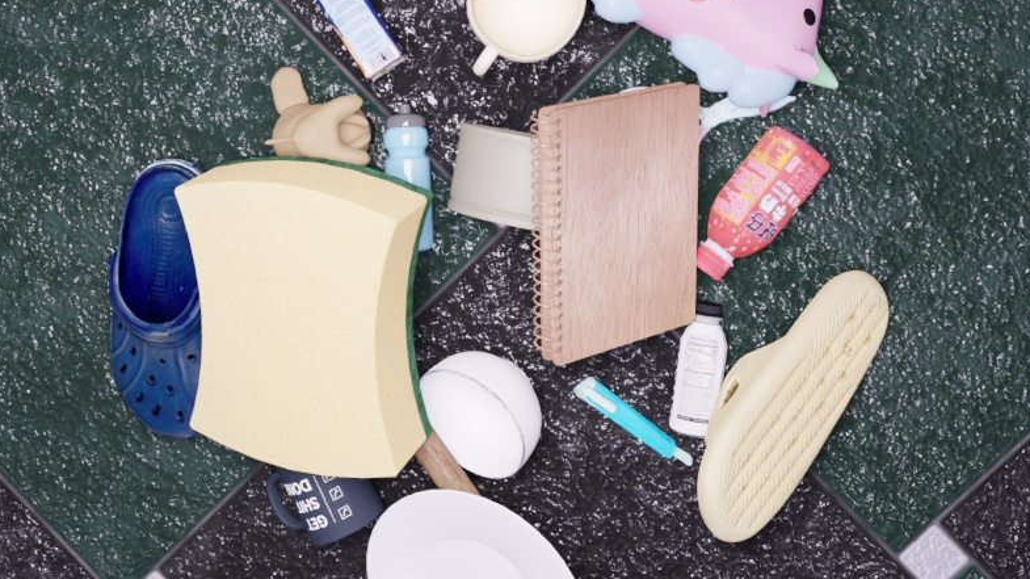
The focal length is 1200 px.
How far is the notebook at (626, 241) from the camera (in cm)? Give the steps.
Edge pixels: (613, 93), (610, 350)
Actual size parallel to the image plane ≈ 21.0 cm
Size in the image = √((613 - 610)² + (350 - 93)²) = 257 px
Depth = focal length · actual size / size in the image = 1200 · 21.0 / 257 = 98.1 cm
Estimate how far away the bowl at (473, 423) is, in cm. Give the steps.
Edge pixels: (480, 351), (480, 476)
Actual size parallel to the image plane ≈ 11.0 cm
Size in the image = 476 - 351 = 125 px
Depth = focal length · actual size / size in the image = 1200 · 11.0 / 125 = 105.6 cm
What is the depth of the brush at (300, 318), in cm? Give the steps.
Edge pixels: (300, 158), (300, 472)
Actual size parallel to the image plane ≈ 25.8 cm
Size in the image = 472 - 158 = 314 px
Depth = focal length · actual size / size in the image = 1200 · 25.8 / 314 = 98.6 cm
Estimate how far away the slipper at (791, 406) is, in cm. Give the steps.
Edge pixels: (869, 273), (710, 531)
Actual size parallel to the image plane ≈ 26.0 cm
Size in the image = √((869 - 710)² + (531 - 273)²) = 303 px
Depth = focal length · actual size / size in the image = 1200 · 26.0 / 303 = 103.0 cm
